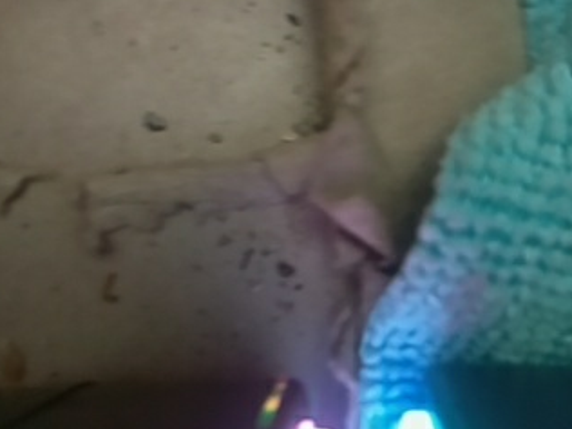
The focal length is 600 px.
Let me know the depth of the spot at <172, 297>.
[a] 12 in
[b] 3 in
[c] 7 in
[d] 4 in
[b] 3 in
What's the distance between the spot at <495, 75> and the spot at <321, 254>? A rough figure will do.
1 in
